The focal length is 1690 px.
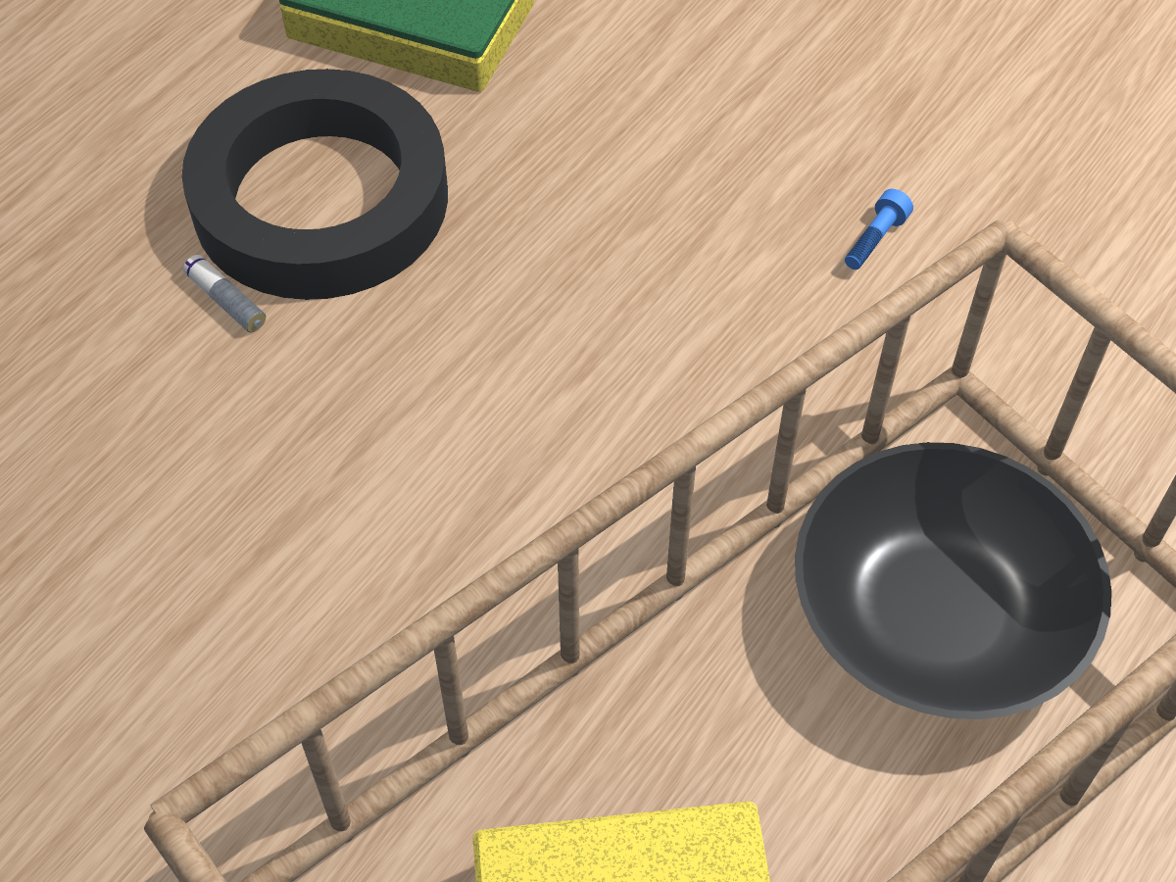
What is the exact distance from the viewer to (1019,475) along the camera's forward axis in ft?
2.104

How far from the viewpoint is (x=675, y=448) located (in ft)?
1.826

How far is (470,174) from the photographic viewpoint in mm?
760

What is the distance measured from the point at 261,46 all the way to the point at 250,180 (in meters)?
0.085

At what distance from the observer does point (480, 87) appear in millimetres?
784

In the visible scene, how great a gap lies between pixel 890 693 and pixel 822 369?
0.116m

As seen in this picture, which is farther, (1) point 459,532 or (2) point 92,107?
(2) point 92,107

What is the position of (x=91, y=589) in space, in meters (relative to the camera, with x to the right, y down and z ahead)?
(-0.189, 0.057, 0.644)

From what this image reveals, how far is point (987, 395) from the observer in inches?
26.71

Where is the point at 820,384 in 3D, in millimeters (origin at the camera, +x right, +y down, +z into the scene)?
(96, -23, 696)

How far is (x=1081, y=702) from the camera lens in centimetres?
61.8

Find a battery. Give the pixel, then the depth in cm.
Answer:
(224,293), 71.0 cm

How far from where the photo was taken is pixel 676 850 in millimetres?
554

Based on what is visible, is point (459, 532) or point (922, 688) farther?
point (459, 532)

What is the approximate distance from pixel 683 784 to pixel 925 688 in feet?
0.311

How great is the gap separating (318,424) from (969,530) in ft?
0.859

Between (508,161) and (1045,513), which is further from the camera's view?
(508,161)

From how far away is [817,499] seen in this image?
0.633 m
